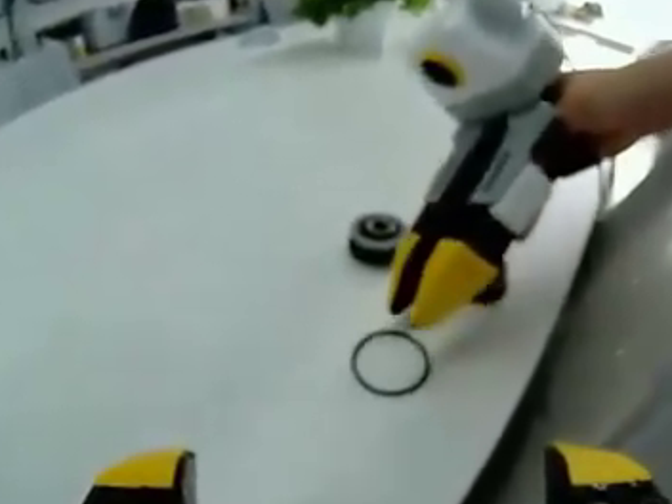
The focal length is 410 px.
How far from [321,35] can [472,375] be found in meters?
1.15

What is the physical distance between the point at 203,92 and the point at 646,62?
66.3cm

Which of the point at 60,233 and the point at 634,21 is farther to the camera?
the point at 634,21

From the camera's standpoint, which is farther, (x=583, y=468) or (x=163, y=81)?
(x=163, y=81)

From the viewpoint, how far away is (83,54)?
165.0 cm

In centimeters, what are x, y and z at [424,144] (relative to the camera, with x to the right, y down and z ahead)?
(10.0, -12.4, 44.4)

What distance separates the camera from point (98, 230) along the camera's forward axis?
33.7 cm

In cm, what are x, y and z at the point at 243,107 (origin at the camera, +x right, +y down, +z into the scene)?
(-13.9, -21.4, 56.8)

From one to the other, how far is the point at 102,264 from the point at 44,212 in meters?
0.16

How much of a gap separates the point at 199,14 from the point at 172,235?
2.46 metres

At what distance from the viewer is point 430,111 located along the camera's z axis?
0.53m

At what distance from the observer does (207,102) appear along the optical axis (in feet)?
2.00

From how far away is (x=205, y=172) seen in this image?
406 mm

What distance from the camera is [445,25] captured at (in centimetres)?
17.8

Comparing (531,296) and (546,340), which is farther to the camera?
(531,296)

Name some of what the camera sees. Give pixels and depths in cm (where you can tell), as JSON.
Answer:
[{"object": "ring", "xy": [390, 361]}, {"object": "wheel", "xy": [377, 237], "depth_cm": 27.9}]

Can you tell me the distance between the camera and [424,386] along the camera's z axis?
0.677 feet

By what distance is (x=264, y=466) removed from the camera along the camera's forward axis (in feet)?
0.57
